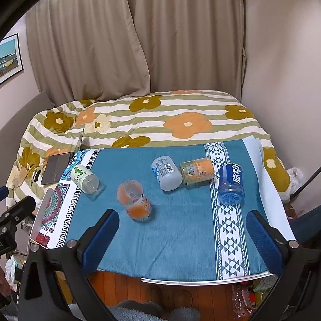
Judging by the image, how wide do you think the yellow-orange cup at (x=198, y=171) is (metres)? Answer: My estimate is 0.08m.
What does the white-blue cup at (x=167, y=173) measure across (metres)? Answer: I'd say 0.06m.
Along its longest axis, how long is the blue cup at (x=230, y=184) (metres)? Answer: Roughly 0.10m at its longest.
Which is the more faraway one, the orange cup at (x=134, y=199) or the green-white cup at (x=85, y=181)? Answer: The green-white cup, it's more distant.
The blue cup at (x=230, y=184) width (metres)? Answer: 0.06m, roughly.
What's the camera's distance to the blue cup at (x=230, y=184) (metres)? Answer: The depth is 0.33m.
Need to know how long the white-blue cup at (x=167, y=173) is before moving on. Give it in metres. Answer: It comes to about 0.09m.
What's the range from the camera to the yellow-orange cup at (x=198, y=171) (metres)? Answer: Approximately 0.37m.
